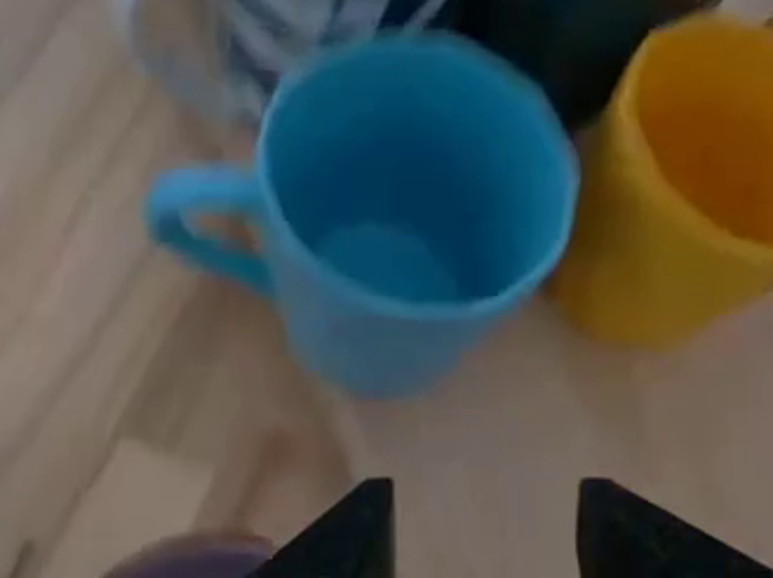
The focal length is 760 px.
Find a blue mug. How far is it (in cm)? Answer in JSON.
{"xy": [412, 203], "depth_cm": 27.5}
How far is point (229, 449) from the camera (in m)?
0.304
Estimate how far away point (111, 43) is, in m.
0.354
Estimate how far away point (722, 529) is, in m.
0.292
